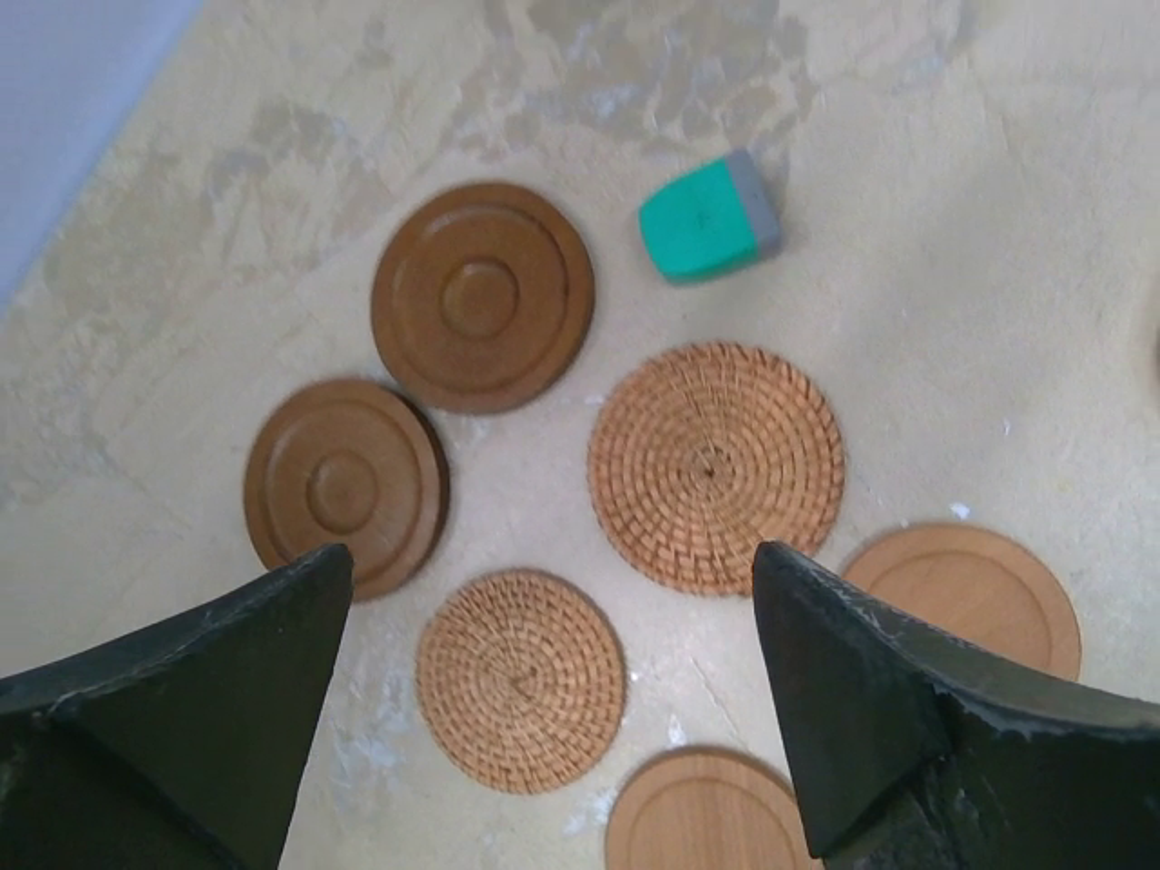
Give your best guess for how wide the woven coaster seen at (715, 448) is. Answer in centimetres.
Answer:
10.7 centimeters
Give the depth of the light orange-brown coaster seen at (968, 580) relative to the camera. Answer in centimetres.
Answer:
27.1 centimeters
Camera distance of the woven coaster seen at (715, 448), in centimetres?
Answer:
30.0 centimeters
How far is the smooth orange-brown coaster seen at (484, 289) from where the picture was taken, in centimetres?
Answer:
32.9 centimeters
